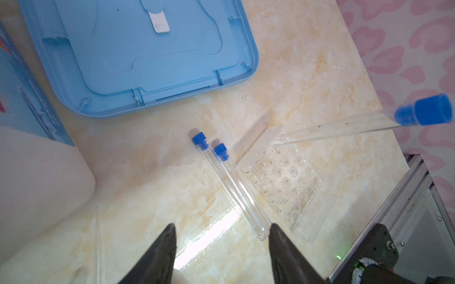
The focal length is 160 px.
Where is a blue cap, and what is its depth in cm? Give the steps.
Position in the image: (199, 139)
Opposite edges: (196, 135), (206, 149)
Size in the image = sqrt((206 - 196)^2 + (149 - 135)^2) = 17 px
Real size: about 2.1 cm
Depth = focal length * real size / size in the image = 160 * 2.1 / 17 = 19.8 cm
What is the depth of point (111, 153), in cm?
17.6
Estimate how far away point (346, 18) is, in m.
0.381
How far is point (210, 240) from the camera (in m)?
0.199
